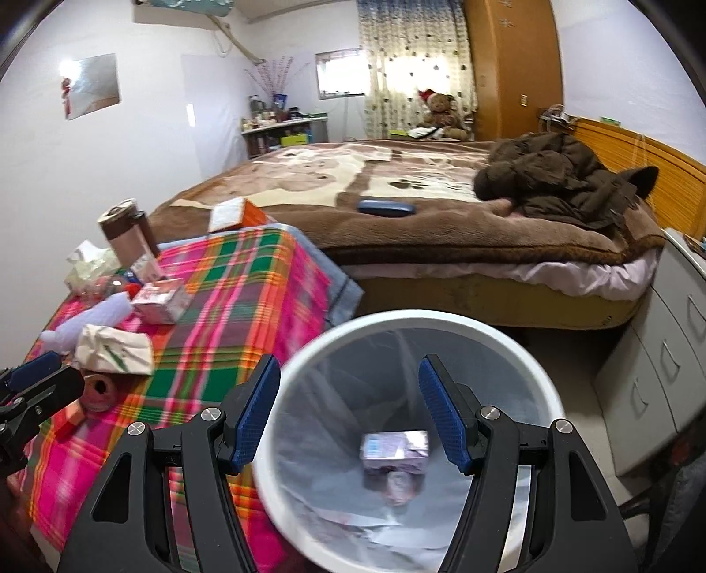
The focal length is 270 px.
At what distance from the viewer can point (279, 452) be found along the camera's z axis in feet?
0.582

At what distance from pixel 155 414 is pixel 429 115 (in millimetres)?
2626

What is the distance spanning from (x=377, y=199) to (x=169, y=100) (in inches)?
68.18

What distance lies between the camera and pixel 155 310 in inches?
10.63

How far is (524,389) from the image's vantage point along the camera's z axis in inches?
7.56

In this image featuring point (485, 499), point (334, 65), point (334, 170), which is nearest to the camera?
point (485, 499)

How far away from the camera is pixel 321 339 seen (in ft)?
0.804

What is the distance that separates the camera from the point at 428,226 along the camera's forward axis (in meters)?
0.525

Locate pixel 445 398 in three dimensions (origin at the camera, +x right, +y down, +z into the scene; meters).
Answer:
(0.034, 0.036, 0.083)

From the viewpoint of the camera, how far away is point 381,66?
1.786m

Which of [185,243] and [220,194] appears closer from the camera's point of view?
[185,243]

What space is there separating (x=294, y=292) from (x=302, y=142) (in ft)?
7.193

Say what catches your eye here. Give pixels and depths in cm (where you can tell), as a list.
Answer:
- purple packet (395, 450): 24.8 cm
- blue case (386, 207): 63.3 cm
- brown coat (561, 176): 51.5 cm
- can (99, 390)
- white bin (441, 320): 24.9 cm
- bed (397, 176): 91.1 cm

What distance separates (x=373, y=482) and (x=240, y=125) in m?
2.696

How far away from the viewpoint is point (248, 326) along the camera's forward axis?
27.0cm

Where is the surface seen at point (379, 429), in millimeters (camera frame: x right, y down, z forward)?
(41, 173, 314)

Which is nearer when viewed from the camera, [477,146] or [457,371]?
[457,371]

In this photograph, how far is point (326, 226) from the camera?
1.868 feet
